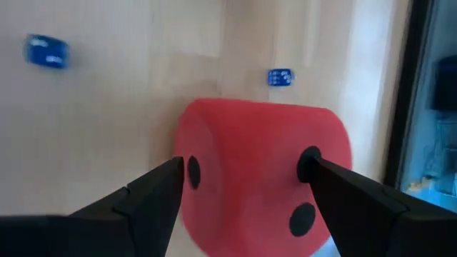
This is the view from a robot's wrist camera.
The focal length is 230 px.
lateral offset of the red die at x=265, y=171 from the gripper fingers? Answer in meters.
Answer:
0.005 m to the right
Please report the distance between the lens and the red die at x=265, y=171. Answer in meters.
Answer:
Approximately 0.093 m
